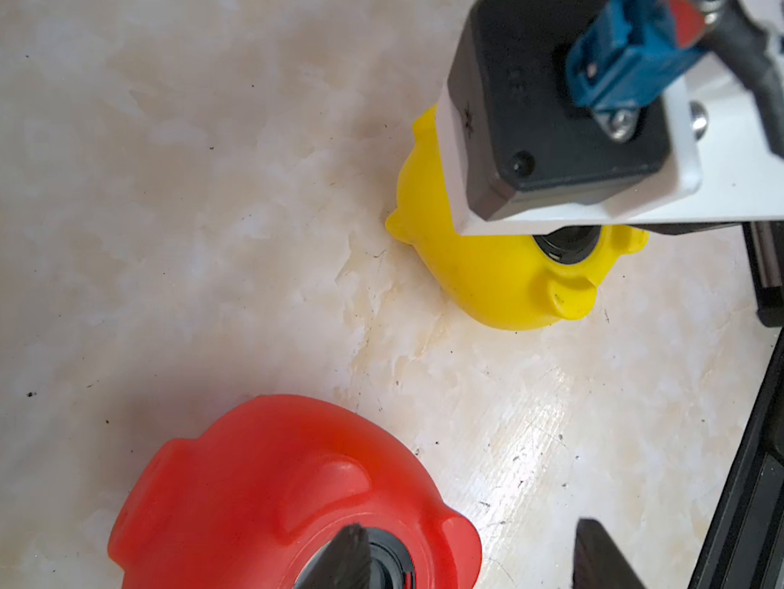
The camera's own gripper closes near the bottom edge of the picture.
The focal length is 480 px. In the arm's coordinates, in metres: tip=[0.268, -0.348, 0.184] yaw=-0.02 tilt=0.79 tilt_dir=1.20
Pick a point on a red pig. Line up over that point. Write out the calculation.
Red pig: pixel (250, 538)
Spot straight below the gripper: (390, 497)
Error right in the picture ≈ -0.043 m
Error up in the picture ≈ -0.008 m
Picture right, in the arm's axes = (cos(yaw), sin(yaw)) = (cos(-0.02), sin(-0.02)) = (1.000, -0.020)
Picture up, in the arm's axes = (-sin(yaw), cos(yaw)) = (0.020, 1.000)
Move = error right × picture right + error up × picture up = -0.043 × (1.000, -0.020) + (-0.008) × (0.020, 1.000) = (-0.043, -0.007) m
Target = tip + move = (0.268, -0.348) + (-0.043, -0.007) = (0.225, -0.355) m
Length of the move = √((-0.043)² + (-0.007)²) = 0.044 m
Lined up before moving (within 0.02 m)? 0.044 ≥ 0.02, so no
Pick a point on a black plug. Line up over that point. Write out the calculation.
Black plug: pixel (397, 582)
Spot straight below the gripper: (390, 497)
Error right in the picture ≈ 0.005 m
Error up in the picture ≈ -0.027 m
Picture right, in the arm's axes = (cos(yaw), sin(yaw)) = (cos(-0.02), sin(-0.02)) = (1.000, -0.020)
Picture up, in the arm's axes = (-sin(yaw), cos(yaw)) = (0.020, 1.000)
Move = error right × picture right + error up × picture up = 0.005 × (1.000, -0.020) + (-0.027) × (0.020, 1.000) = (0.004, -0.027) m
Target = tip + move = (0.268, -0.348) + (0.004, -0.027) = (0.272, -0.375) m
Length of the move = √(0.004² + (-0.027)²) = 0.027 m
Lined up before moving (within 0.02 m)? 0.027 ≥ 0.02, so no
